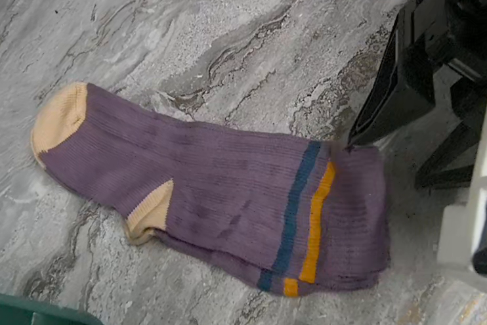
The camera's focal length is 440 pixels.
Prompt: What does the socks at (217,197) measure across, in inches? A rough figure will do. Just the number.
Response: 4

